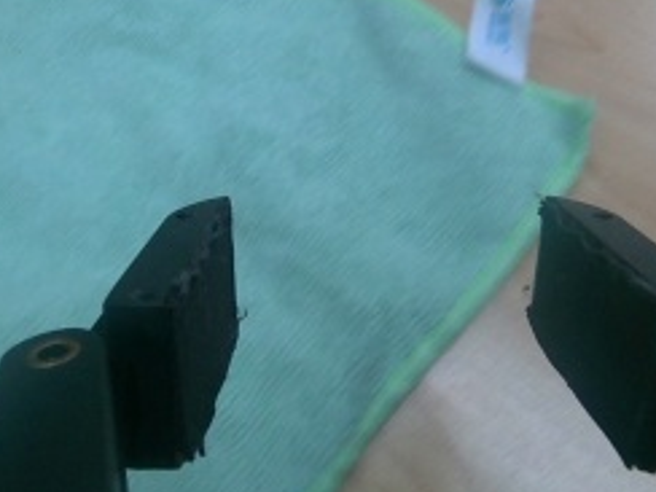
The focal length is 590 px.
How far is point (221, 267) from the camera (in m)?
0.087
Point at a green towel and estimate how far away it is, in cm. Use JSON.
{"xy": [159, 63], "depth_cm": 21.9}
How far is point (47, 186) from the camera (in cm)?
19.5
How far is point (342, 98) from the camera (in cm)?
21.0
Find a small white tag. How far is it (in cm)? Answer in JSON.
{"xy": [501, 14], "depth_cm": 22.8}
